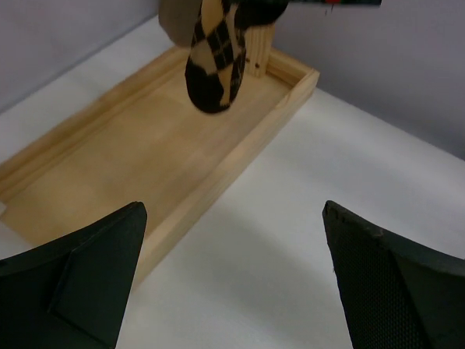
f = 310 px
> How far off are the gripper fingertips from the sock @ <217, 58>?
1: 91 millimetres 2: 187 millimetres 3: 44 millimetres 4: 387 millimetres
2
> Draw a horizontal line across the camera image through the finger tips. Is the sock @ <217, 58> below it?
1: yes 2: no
2
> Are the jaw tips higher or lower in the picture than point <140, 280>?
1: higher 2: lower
1
